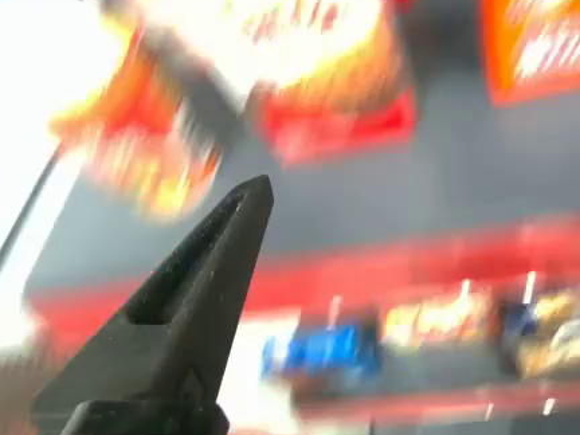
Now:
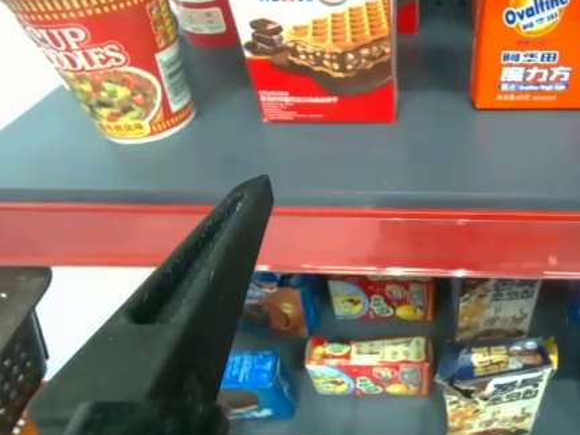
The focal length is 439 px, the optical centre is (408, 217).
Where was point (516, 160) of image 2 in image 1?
[551, 152]
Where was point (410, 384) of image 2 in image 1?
[481, 330]
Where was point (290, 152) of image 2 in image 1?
[323, 183]
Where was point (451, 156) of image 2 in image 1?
[483, 159]
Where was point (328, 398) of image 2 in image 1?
[407, 351]
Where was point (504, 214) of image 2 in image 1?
[545, 223]
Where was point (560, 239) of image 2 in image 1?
out of view
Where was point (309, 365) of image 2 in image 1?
[385, 329]
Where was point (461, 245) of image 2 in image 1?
[506, 257]
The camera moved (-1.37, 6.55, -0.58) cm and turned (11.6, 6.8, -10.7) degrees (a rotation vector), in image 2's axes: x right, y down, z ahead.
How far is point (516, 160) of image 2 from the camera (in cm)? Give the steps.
In image 1: (551, 152)
Lens distortion: small
Corrected for the turn = (551, 152) rotated by (-11.6, -6.8, 10.7) degrees = (496, 264)
Parallax in y = 264 - 160 = 104 px
Pixels from centre = 264 - 217 = 47 px
Depth = (focal length · move down - pixels from centre · move ahead) / parallax = (439 · 6.55 - 47 · (-0.58)) / 104 = (2875.45 - (-27.26)) / 104 = 2902.71 / 104 = 27.9 cm
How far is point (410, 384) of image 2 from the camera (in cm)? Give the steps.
In image 1: (481, 330)
Lens distortion: small
Corrected for the turn = (481, 330) rotated by (-11.6, -6.8, 10.7) degrees = (400, 437)
Parallax in y = 437 - 384 = 53 px
Pixels from centre = 437 - 217 = 220 px
Depth = (focal length · move down - pixels from centre · move ahead) / parallax = (439 · 6.55 - 220 · (-0.58)) / 53 = (2875.45 - (-127.6)) / 53 = 3003.05 / 53 = 56.7 cm
